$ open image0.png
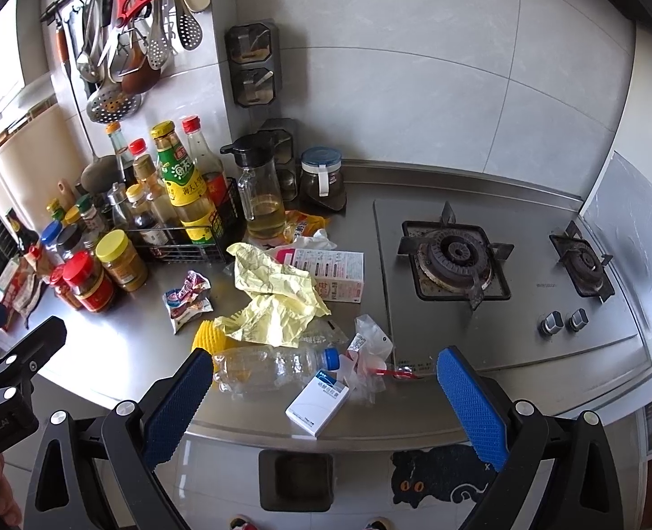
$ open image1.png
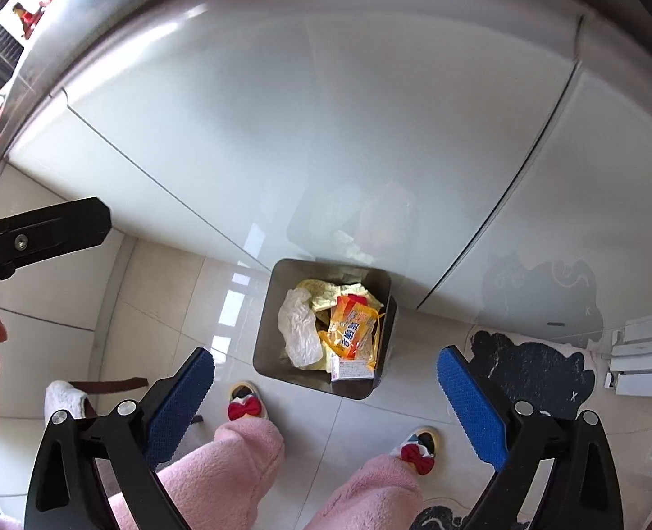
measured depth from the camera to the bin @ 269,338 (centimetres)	45
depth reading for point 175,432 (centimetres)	7
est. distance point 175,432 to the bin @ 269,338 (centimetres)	39
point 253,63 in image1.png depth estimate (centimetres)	11
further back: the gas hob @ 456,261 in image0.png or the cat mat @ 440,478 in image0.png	cat mat
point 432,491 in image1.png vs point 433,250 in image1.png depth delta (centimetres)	27
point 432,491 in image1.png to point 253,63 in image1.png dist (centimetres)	94
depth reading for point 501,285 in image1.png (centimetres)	32
